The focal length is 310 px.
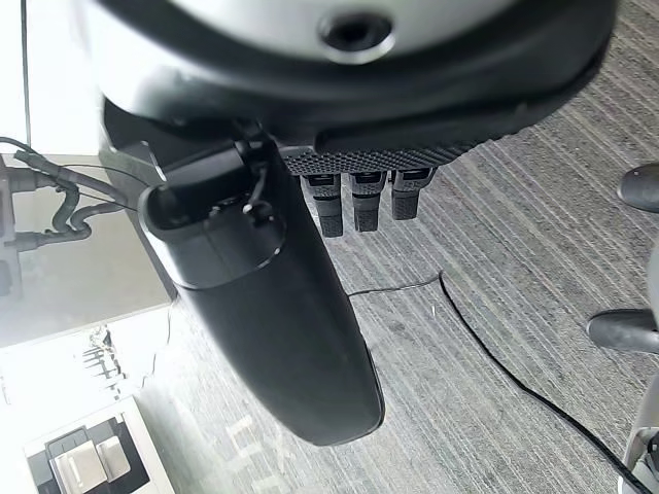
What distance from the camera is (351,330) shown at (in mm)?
74

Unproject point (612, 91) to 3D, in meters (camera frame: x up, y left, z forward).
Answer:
(0.269, -0.450, 0.487)

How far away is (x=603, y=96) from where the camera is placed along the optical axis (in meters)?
0.493

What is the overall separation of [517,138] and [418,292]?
0.356 meters

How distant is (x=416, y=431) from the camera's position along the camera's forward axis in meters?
0.780

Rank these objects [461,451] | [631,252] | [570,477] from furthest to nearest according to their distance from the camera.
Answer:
[461,451] > [570,477] > [631,252]

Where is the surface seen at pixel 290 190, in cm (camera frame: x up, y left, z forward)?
(1.4, 0.8, 6.5)

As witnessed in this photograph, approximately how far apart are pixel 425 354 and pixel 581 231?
1.282 ft

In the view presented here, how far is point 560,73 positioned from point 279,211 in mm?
56

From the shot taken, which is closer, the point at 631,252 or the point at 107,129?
the point at 107,129

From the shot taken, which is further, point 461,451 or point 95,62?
point 461,451

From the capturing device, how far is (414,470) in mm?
811

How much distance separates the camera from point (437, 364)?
70.9 centimetres

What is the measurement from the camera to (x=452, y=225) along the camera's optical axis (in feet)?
2.102

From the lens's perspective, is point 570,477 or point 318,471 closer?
point 570,477

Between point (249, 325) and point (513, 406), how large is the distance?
74.4cm

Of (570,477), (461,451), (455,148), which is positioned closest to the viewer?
(455,148)

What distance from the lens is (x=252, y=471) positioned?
1366 mm

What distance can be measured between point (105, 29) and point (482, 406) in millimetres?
800

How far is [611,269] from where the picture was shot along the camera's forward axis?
20.29 inches

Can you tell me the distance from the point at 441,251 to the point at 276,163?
64.7 cm

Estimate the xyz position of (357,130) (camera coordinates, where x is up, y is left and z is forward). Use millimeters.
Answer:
(26, -6, 62)

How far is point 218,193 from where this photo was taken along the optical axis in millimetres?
63
